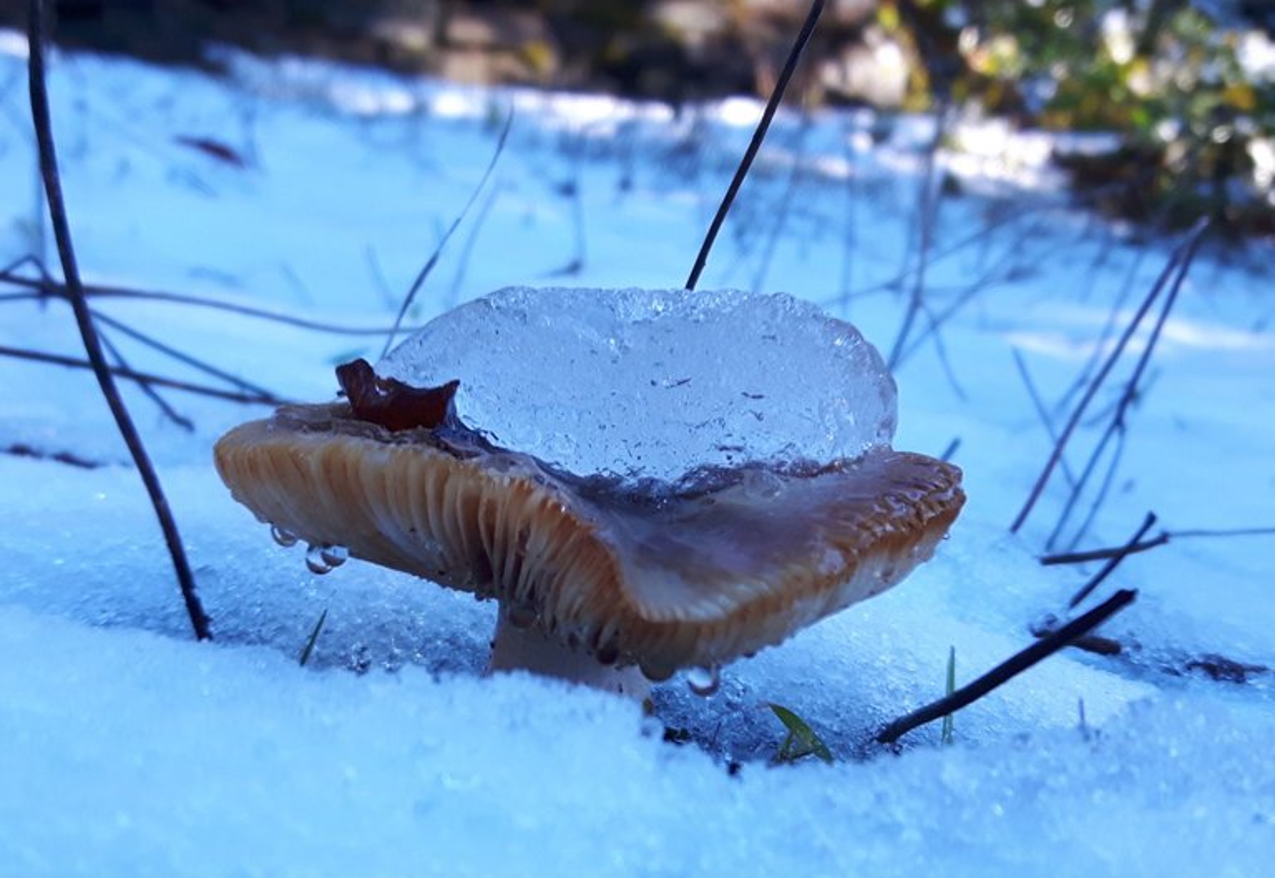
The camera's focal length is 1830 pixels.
Please report the distance between the lens and the mushroom stem. Report lengths in m. Digits only.

0.197

the camera and the twig seen at x=1123, y=409 more than 0.2 metres apart? (yes/no)

yes

From this vantage point, how far off is point x=756, y=430 in m? Digits only.

0.192

How far into the scene is point x=523, y=316, counting from the camera in m? Digits only.

0.197

Estimate how far from the lens the mushroom is. Report lengths in m. Digits only.

0.171

depth from camera for the snow crust seen at x=658, y=377
Report lengths in m. Digits only.

0.193

Can you tell how far the bare branch seen at x=1010, y=666 is from the camera in m? Digits only.

0.182

